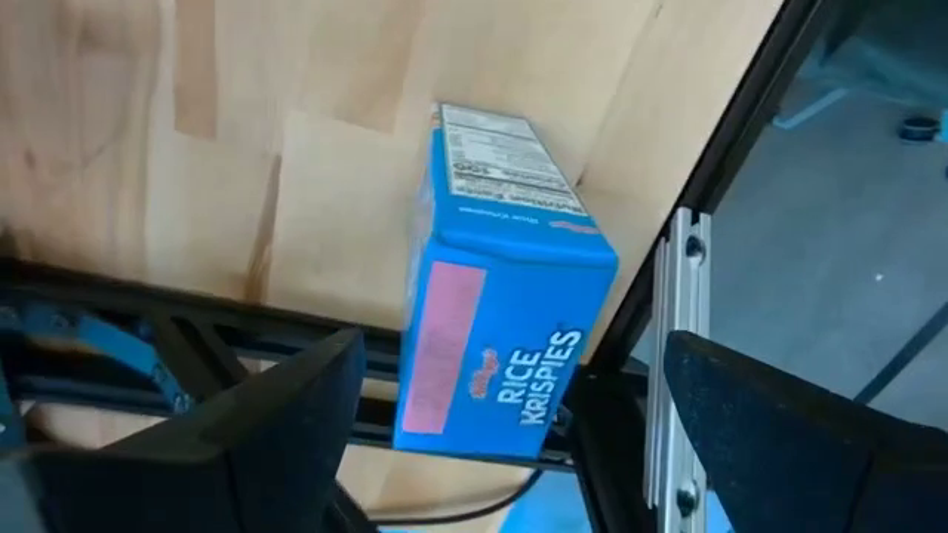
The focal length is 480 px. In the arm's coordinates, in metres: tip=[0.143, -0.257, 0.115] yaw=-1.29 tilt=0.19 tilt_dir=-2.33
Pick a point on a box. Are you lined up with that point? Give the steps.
Box: at (511, 268)
Where the gripper would land: (517, 339)
Error right in the image ≈ -0.002 m
Error up in the image ≈ 0.019 m
Image right, in the arm's axes = (cos(yaw), sin(yaw)) = (cos(-1.29), sin(-1.29)) = (0.277, -0.961)
Image up, in the arm's axes = (-sin(yaw), cos(yaw)) = (0.961, 0.277)
Move = error right × image right + error up × image up = -0.002 × (0.277, -0.961) + 0.019 × (0.961, 0.277) = (0.018, 0.007) m
New position = tip + move = (0.143, -0.257) + (0.018, 0.007) = (0.161, -0.250) m
Distance to move = √(0.018² + 0.007²) = 0.019 m
Lined up (within 0.02 m)? 0.019 < 0.02, so yes
